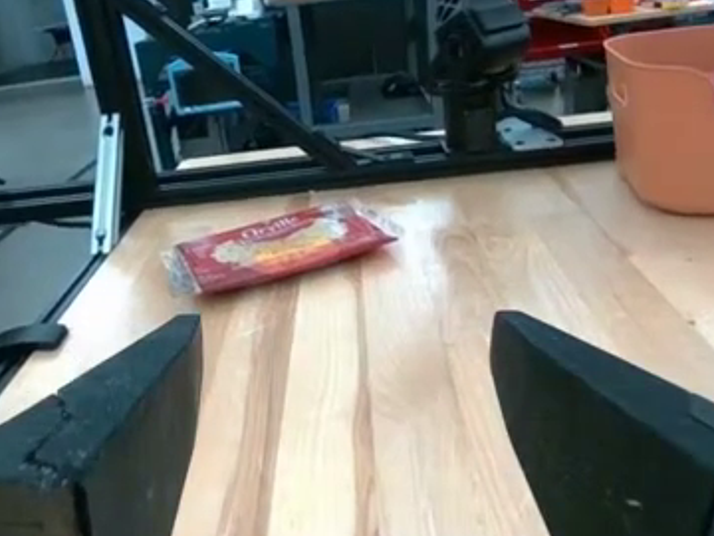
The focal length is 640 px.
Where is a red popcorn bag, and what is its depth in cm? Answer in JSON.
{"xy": [286, 245], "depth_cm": 50.6}
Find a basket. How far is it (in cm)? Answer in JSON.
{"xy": [705, 165], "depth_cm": 46.0}
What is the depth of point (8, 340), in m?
0.443
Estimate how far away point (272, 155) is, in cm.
75.8
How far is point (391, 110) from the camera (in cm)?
304.9
